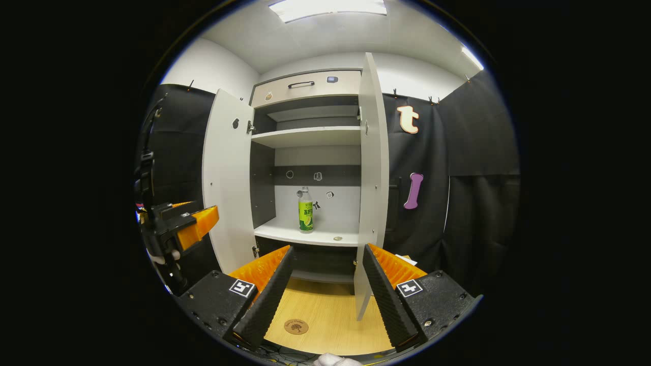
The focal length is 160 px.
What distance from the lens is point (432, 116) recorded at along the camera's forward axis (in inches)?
34.40

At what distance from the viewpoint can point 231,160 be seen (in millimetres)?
477

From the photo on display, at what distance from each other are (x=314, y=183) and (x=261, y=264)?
0.719 meters

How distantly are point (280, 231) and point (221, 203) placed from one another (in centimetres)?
31.2

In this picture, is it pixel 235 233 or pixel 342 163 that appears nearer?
pixel 235 233

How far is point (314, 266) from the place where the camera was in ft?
2.289

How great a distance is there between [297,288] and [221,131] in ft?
2.667

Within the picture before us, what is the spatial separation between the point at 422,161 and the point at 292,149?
3.040ft

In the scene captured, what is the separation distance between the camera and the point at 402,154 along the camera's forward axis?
96.7 centimetres

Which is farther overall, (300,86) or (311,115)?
(311,115)

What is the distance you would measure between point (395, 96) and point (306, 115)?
2.748ft

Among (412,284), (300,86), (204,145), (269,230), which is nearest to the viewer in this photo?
(412,284)

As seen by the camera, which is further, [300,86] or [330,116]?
[330,116]

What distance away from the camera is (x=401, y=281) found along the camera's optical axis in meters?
0.077

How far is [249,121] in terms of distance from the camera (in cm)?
52.6

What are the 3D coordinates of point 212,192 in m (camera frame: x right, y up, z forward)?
(-0.367, 0.011, 0.392)

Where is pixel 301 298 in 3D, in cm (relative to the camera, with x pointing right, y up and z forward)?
(-10.6, -51.7, 51.9)

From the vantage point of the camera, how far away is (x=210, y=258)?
1.293 feet

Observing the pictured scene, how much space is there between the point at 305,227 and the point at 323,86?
699 mm

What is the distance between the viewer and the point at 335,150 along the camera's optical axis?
772 millimetres

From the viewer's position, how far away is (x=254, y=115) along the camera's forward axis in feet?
1.791

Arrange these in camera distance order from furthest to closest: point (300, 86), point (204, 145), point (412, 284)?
point (300, 86) > point (204, 145) > point (412, 284)

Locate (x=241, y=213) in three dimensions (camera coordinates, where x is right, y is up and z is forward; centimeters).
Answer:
(-34.6, -8.3, 55.6)
